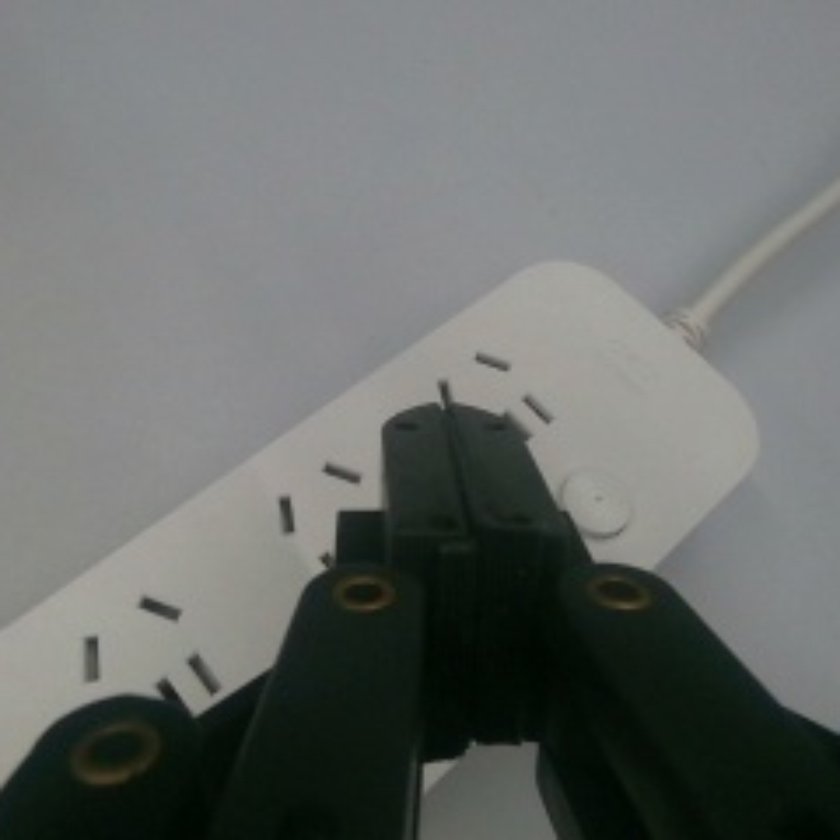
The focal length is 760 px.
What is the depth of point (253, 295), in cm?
20.6
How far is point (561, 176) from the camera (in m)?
0.24
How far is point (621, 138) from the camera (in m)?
0.24
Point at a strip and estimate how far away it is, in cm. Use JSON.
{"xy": [197, 561], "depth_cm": 14.0}
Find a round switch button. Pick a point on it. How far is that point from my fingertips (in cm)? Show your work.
Where the fingertips would meet: at (419, 464), depth: about 11.2 cm
Round switch button: at (600, 509), depth: about 14.9 cm
Ahead = object depth - fingertip depth = 14.9 - 11.2 = 3.7 cm
Right of the fingertips: about 3.8 cm
Down from the fingertips: about 1.1 cm
Distance = sqrt(ahead^2 + right^2 + down^2) = sqrt(3.7^2 + 3.8^2 + 1.1^2) = 5.4 cm
